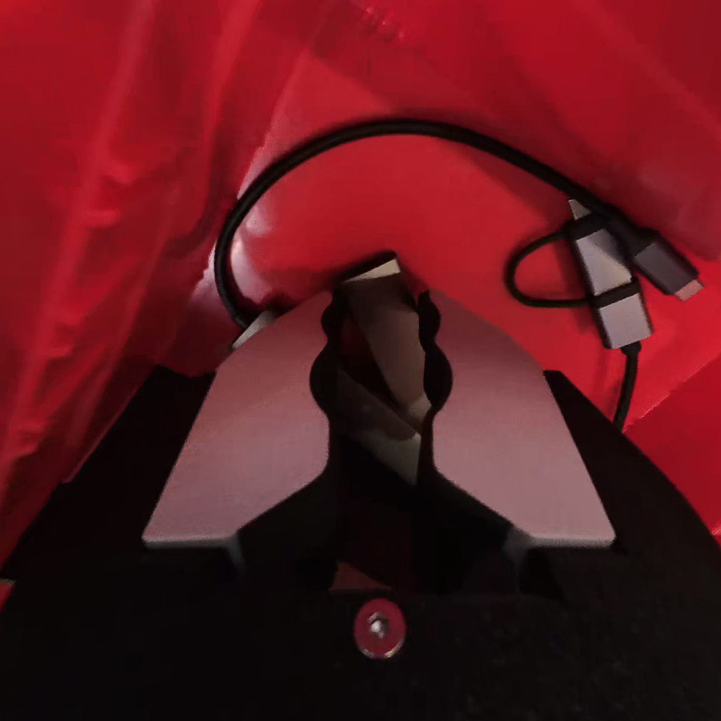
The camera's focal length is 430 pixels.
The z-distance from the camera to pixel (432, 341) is 4.0 inches.
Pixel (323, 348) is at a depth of 4.0 inches.
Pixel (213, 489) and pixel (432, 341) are 2.2 inches apart.
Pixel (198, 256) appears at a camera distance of 4.9 inches.
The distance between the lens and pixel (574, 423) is 3.1 inches.
